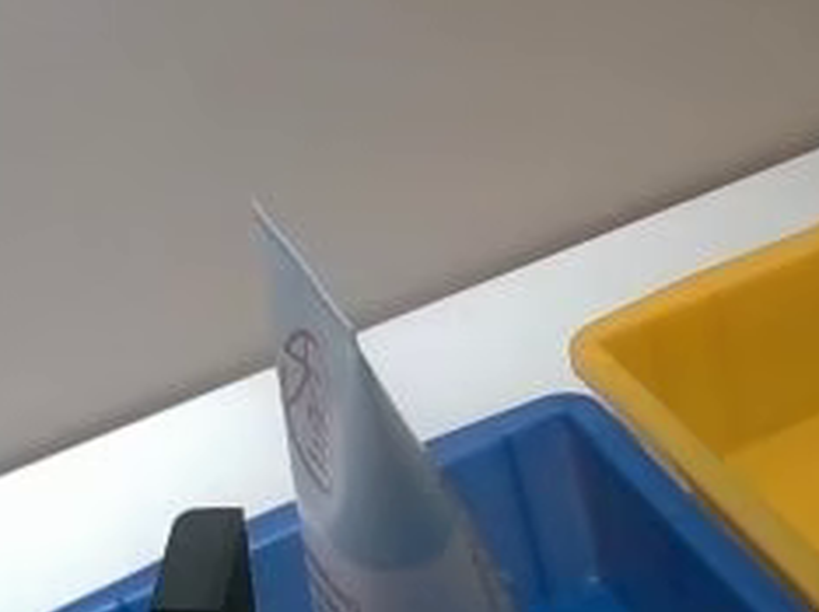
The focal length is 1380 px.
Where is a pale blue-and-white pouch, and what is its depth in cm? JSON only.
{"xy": [397, 564], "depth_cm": 29.8}
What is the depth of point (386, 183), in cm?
57.1
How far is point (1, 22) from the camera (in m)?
0.464
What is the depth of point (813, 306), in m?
0.465
